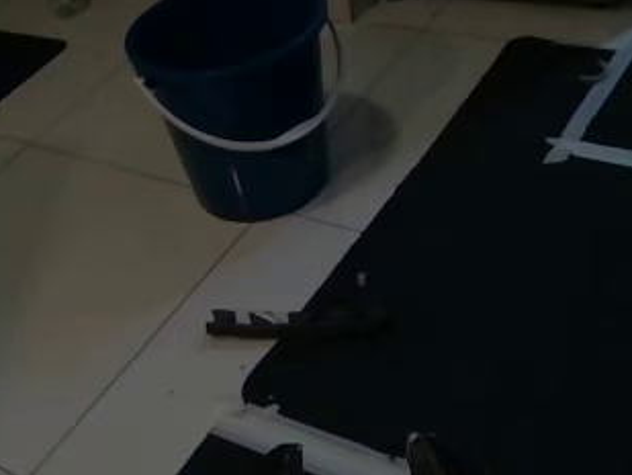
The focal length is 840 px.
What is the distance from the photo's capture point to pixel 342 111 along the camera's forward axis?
1.285m

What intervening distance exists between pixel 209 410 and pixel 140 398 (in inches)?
3.50

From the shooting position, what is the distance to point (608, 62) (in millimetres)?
1259

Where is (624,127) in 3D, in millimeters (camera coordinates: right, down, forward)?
(408, -142, 1138)

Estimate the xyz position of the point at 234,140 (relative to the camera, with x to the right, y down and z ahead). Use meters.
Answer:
(-0.104, -0.116, 1.024)

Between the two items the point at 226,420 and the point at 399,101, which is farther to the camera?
the point at 399,101

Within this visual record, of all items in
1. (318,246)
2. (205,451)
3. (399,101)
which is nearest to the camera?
(205,451)

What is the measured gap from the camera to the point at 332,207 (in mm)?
1118

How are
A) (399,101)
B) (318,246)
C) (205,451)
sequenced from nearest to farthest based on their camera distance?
(205,451), (318,246), (399,101)

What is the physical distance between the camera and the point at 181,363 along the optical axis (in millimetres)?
950

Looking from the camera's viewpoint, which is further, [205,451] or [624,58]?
[624,58]

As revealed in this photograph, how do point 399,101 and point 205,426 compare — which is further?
point 399,101

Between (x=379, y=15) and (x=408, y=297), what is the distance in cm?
69.8

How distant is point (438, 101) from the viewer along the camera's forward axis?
1264 millimetres

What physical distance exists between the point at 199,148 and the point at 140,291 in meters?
0.199

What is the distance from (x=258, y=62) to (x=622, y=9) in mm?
701

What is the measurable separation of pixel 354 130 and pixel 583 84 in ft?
1.092

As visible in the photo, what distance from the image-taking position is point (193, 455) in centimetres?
85.0

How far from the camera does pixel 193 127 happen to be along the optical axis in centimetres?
102.0

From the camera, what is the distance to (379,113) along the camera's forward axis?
126.4 cm

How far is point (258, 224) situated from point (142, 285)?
0.584 ft

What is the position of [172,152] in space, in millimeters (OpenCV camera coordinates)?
(-225, -127, 1275)

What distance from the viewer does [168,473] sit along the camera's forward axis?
837 mm
